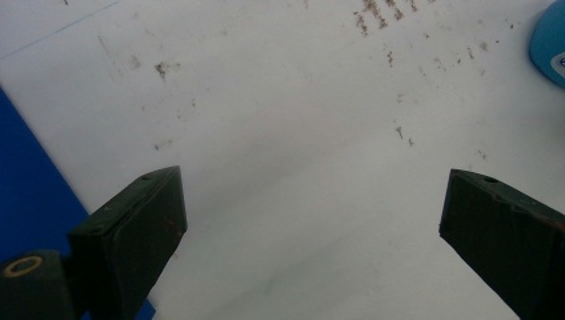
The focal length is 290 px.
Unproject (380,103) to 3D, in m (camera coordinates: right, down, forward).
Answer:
(0.064, -0.037, 0.189)

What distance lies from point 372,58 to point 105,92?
0.159 meters

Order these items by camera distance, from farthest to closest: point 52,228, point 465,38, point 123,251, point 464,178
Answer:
point 465,38 > point 52,228 > point 464,178 > point 123,251

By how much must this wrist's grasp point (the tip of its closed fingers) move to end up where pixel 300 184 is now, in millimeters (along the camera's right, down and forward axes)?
(2, 8, 73)

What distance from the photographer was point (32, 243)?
158mm

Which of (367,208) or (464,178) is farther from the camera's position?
(367,208)

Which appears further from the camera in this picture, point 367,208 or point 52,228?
point 367,208

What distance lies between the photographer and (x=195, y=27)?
0.161 metres

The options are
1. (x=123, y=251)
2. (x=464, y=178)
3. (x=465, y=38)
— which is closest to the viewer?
(x=123, y=251)

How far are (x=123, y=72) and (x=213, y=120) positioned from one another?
0.179 ft

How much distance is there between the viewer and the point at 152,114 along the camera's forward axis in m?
0.164

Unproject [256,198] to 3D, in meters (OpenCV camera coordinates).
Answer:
(-0.016, 0.023, 0.182)

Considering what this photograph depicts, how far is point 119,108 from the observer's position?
16.0 cm

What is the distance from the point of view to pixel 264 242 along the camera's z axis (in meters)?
0.187

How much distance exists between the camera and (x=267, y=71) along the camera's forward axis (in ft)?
0.565

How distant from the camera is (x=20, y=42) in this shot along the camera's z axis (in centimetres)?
14.7

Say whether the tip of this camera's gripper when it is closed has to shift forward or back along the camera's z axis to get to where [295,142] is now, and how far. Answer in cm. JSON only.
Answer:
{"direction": "forward", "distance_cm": 6.8}

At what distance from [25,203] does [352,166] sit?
0.189 metres

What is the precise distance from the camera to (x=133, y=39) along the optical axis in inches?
6.16

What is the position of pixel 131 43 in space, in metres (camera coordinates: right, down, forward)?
(-0.082, -0.064, 0.156)

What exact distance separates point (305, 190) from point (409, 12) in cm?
13.2

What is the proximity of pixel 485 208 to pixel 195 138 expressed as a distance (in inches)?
5.64

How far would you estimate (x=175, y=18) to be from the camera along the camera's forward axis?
15.9 cm

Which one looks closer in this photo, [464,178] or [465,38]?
[464,178]

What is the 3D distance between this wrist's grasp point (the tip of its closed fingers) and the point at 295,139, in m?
0.071

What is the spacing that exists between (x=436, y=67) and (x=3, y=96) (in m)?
0.253

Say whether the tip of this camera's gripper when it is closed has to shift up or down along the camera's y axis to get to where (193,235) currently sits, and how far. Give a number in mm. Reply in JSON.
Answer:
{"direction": "down", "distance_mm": 39}
